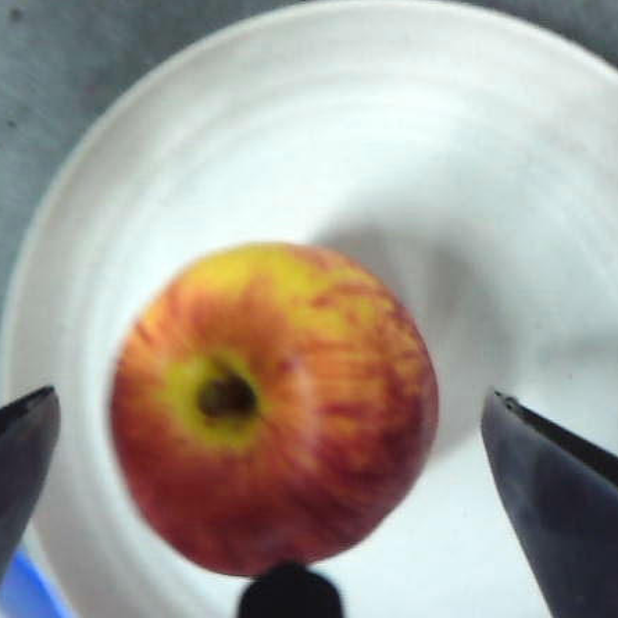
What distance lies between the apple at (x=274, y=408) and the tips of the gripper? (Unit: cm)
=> 1.6 centimetres.
